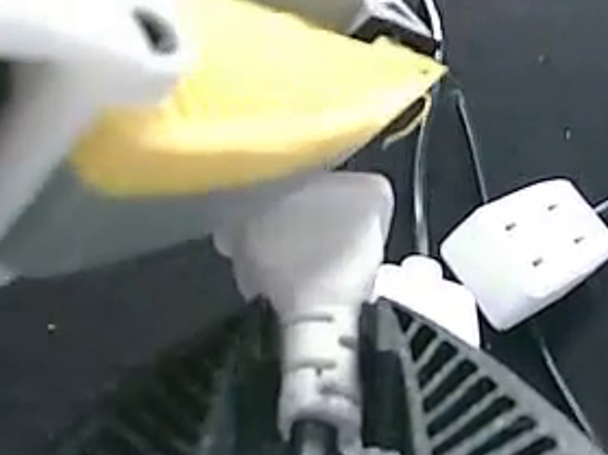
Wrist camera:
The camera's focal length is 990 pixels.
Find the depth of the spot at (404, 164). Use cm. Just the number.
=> 29.4
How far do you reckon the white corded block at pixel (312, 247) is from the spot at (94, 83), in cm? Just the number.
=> 5.8
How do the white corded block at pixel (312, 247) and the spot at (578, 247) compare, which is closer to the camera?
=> white corded block at pixel (312, 247)
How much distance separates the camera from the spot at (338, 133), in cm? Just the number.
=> 10.5
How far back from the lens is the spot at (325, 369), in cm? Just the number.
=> 12.1
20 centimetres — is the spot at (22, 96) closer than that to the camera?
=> Yes.
